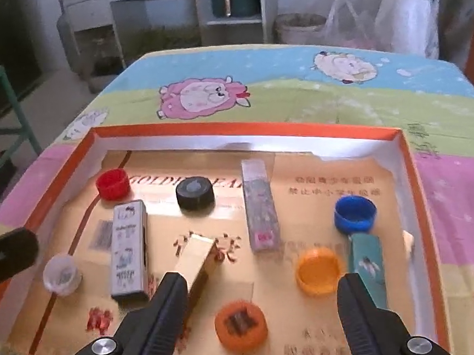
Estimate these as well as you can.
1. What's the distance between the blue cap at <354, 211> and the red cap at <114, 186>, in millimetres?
194 mm
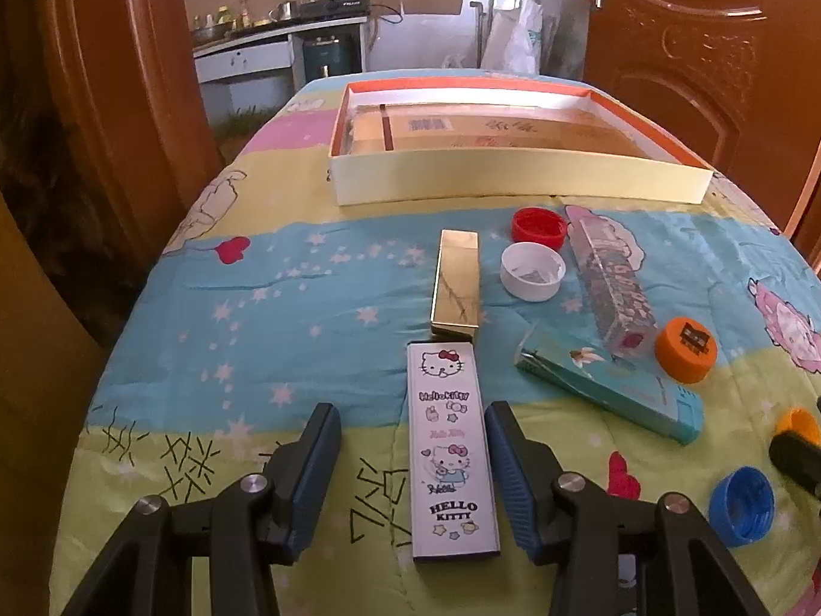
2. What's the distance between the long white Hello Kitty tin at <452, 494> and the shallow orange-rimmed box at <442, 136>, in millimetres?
270 mm
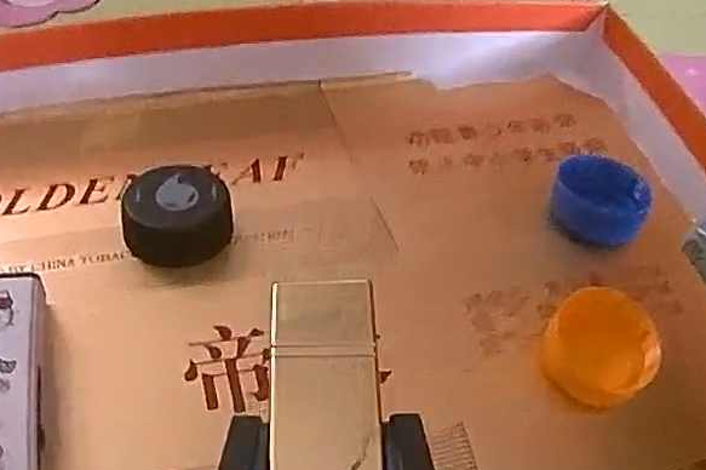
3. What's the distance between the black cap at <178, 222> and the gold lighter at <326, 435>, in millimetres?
88 mm
